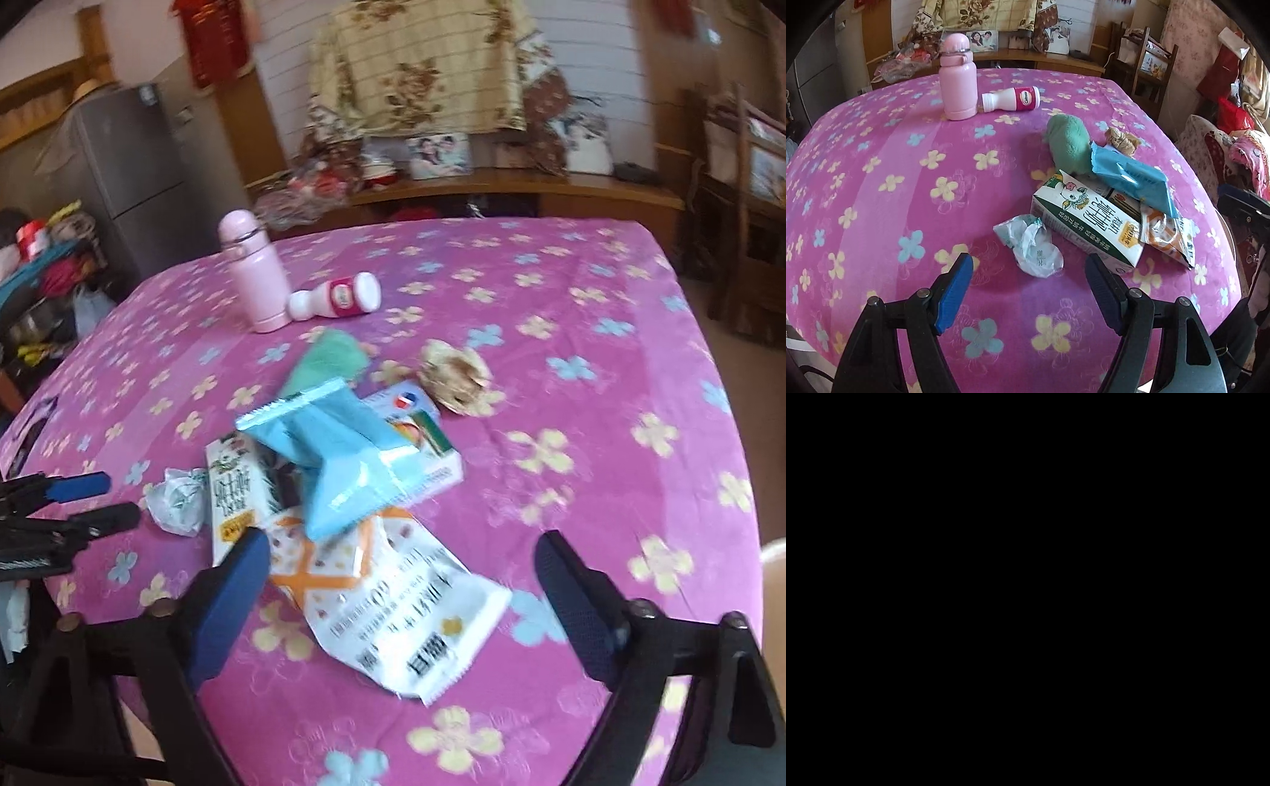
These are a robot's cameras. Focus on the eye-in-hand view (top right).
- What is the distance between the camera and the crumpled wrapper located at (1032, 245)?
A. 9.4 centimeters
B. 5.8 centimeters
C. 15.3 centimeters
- C. 15.3 centimeters
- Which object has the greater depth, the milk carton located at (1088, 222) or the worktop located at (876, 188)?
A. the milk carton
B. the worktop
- B. the worktop
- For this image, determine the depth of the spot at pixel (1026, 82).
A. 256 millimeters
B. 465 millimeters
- B. 465 millimeters
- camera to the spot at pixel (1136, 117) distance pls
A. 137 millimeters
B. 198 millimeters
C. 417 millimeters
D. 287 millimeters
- C. 417 millimeters
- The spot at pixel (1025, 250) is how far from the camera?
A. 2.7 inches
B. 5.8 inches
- B. 5.8 inches
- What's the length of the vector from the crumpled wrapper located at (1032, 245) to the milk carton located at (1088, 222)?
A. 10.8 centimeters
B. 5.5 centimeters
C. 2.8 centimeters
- B. 5.5 centimeters
